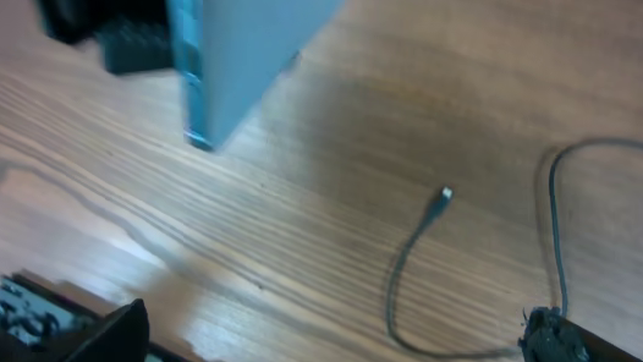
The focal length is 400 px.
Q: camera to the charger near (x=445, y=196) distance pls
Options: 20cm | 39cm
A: 39cm
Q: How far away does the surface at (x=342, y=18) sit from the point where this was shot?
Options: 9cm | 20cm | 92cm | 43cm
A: 43cm
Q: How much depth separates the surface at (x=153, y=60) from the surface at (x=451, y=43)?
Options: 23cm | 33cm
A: 23cm
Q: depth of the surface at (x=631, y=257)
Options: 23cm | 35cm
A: 35cm
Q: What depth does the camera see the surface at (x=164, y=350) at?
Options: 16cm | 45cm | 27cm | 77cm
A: 45cm
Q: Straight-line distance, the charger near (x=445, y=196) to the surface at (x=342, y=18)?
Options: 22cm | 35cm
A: 22cm
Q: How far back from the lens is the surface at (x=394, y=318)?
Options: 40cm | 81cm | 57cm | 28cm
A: 40cm
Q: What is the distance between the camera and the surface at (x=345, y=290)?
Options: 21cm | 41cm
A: 41cm
